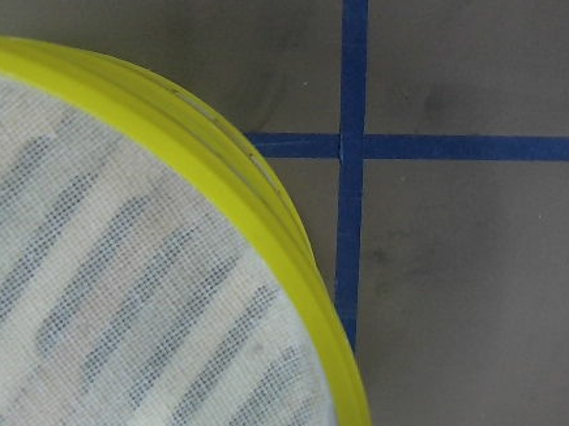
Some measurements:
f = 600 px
Input: Which is nearest the camera out of the spot at [247, 340] and the spot at [390, 60]?
Output: the spot at [247, 340]
Input: Which one is farther, camera-wise: the spot at [559, 413] or the spot at [54, 196]?
Output: the spot at [559, 413]
Input: How far away from the viewer does the spot at [218, 89] sit?
Output: 0.244m
Input: How much further from the lens than the spot at [22, 149] is the spot at [441, 98]?
Output: 0.090m
Input: Quick check: how far is the spot at [218, 89] from the spot at [54, 196]?
Output: 0.103m
Input: Give me the direct distance from the spot at [559, 413] to the spot at [390, 60].
Output: 0.178m
